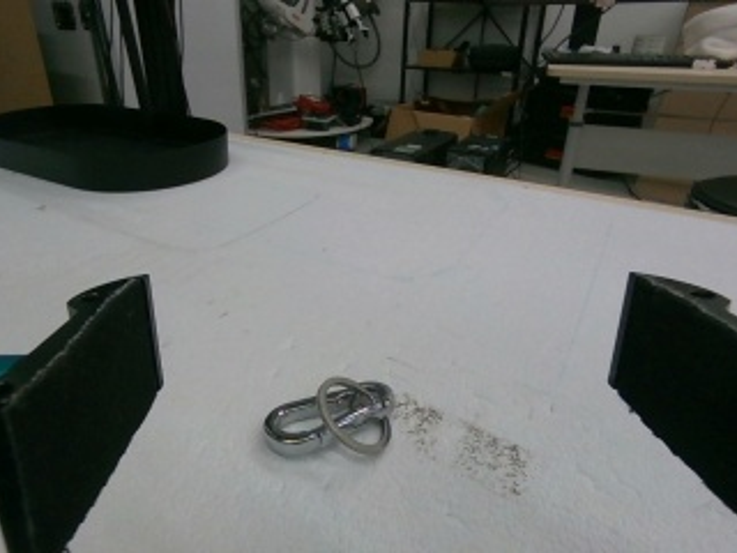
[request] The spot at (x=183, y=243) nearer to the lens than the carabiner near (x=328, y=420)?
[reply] No.
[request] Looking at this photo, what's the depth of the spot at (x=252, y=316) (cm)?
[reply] Roughly 23.8 centimetres.
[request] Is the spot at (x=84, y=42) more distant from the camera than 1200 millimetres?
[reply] Yes.
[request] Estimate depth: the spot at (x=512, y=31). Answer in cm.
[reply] Roughly 299.6 centimetres.
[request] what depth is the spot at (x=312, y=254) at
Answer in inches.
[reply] Roughly 11.8 inches.
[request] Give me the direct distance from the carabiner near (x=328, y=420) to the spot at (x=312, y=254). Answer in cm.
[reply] Roughly 14.7 centimetres.
